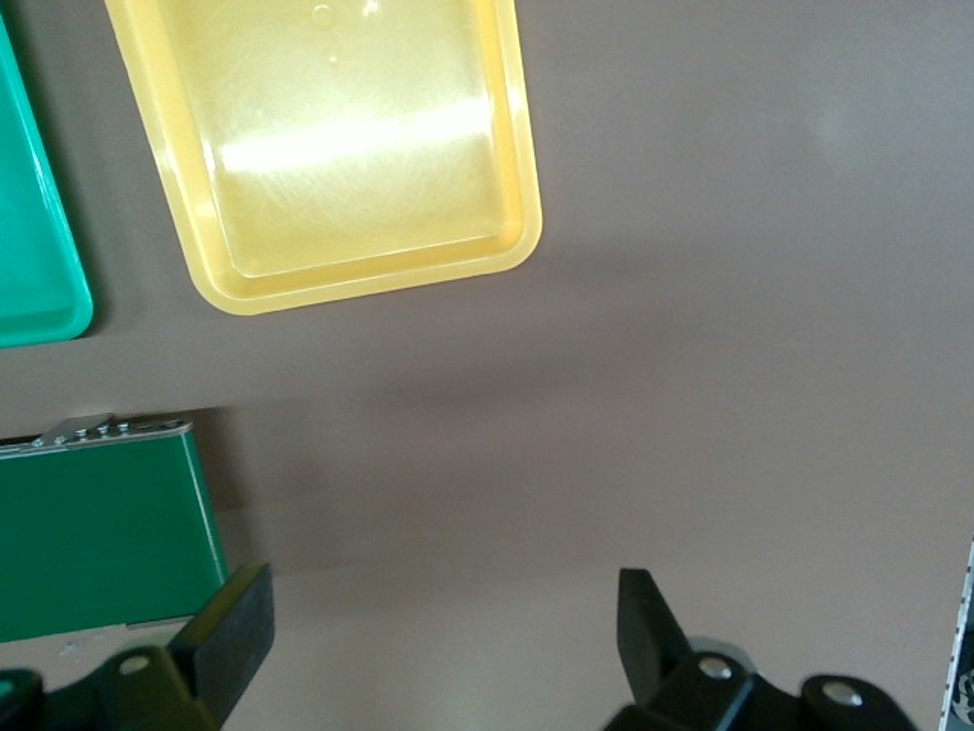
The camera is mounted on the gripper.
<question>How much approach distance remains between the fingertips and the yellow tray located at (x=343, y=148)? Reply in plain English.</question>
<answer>The axial distance from the jaws to the yellow tray located at (x=343, y=148) is 30 cm.</answer>
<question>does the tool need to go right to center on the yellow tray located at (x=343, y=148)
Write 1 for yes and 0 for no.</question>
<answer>0</answer>
